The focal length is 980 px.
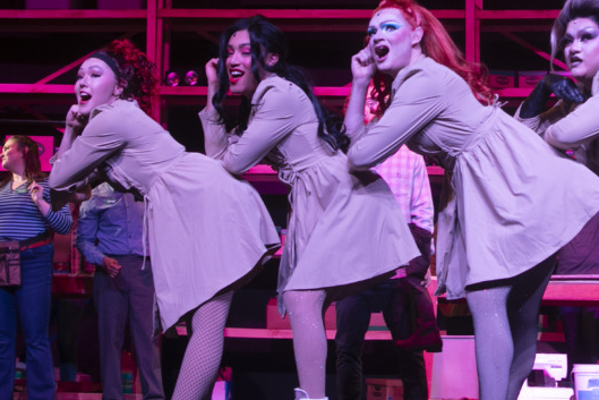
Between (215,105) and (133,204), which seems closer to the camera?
(215,105)

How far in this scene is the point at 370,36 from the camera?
2.64 m

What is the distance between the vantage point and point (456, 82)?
2468 mm

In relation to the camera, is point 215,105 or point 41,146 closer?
point 215,105

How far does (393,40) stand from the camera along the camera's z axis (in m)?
2.60

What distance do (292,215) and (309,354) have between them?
41 cm

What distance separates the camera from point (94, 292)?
4.86 m

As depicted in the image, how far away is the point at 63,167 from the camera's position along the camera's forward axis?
2.65 metres

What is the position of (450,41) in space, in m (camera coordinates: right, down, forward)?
(0.42, -0.44, 2.68)

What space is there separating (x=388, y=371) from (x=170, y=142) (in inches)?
162

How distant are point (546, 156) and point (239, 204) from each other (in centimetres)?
81

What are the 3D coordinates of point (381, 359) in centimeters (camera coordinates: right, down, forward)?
(55, 107, 652)

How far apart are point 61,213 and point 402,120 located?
9.04 ft

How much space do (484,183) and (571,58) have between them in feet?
1.62

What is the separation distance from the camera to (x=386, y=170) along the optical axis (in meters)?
3.98

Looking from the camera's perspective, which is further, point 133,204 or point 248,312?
point 248,312

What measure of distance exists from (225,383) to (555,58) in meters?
3.58

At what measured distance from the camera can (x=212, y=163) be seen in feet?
8.72

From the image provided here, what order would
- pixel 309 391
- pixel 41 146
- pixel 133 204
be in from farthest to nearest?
pixel 41 146 → pixel 133 204 → pixel 309 391

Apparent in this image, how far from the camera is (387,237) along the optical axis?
8.44 ft

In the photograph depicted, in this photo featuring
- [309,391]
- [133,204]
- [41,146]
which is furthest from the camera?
[41,146]

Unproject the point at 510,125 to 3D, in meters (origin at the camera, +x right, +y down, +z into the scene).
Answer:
(0.53, -0.19, 2.44)

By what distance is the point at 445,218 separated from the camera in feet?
8.39
